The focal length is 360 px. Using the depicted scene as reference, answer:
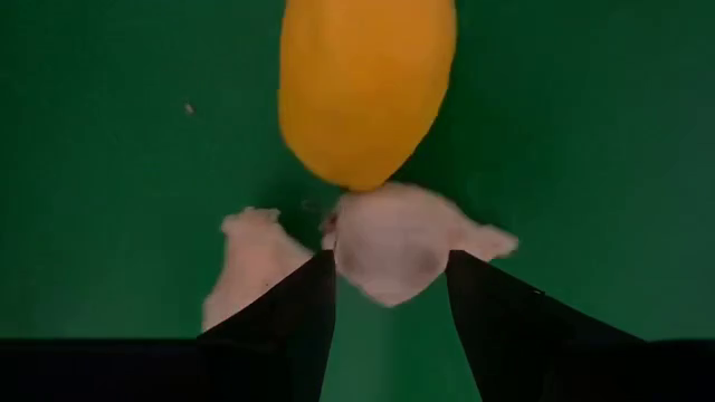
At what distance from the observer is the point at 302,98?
0.09 meters

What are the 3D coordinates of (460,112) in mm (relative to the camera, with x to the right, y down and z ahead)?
(36, -32, 128)

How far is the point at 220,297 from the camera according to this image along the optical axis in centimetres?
13.3

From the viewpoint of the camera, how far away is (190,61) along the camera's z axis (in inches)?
5.31

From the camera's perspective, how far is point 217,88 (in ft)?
0.45

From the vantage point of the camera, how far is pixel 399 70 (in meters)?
0.08

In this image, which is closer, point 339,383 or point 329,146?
point 329,146

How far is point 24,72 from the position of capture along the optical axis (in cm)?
14.5

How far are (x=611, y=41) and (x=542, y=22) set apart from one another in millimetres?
23

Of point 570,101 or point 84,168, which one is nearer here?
point 570,101

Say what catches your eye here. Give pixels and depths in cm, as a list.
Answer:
- off-white garlic bulb (384, 248): 11.7 cm
- yellow lemon (363, 91): 8.3 cm

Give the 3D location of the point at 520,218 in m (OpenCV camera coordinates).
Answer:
(0.061, 0.006, 0.138)

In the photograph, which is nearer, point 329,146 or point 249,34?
point 329,146

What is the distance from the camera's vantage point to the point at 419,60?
8.3 centimetres

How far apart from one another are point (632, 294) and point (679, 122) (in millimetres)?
66

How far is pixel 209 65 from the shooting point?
135 mm

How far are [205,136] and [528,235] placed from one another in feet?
0.43

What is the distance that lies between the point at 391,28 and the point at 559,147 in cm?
8.2
